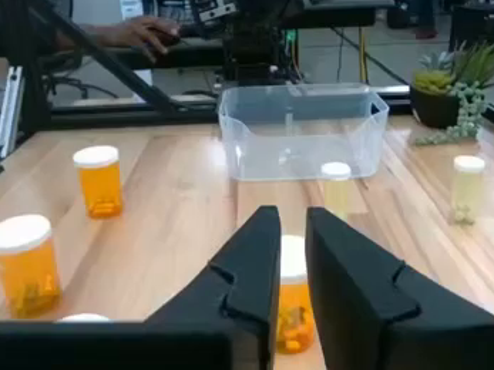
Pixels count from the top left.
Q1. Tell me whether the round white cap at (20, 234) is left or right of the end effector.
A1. left

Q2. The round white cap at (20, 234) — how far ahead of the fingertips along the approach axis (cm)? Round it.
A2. 19

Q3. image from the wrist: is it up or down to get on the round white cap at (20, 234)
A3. down

